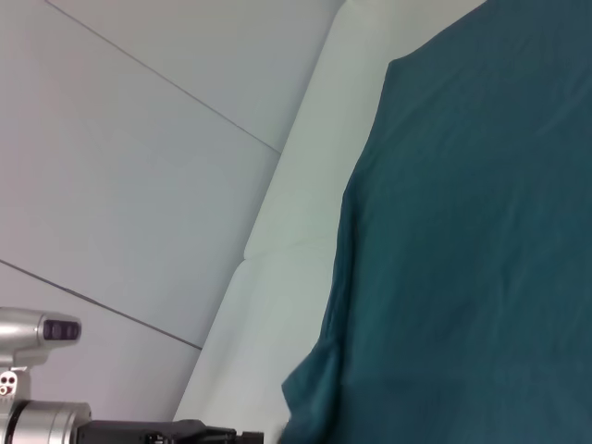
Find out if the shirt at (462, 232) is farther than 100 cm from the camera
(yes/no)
no
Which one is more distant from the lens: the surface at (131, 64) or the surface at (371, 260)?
the surface at (131, 64)
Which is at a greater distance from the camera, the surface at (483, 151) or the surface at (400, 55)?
the surface at (400, 55)
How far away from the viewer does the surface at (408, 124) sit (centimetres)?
67.1 cm
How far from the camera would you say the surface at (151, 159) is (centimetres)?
89.3 cm
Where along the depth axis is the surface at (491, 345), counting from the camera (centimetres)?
41.0 cm
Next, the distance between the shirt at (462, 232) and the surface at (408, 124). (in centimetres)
21.7 cm
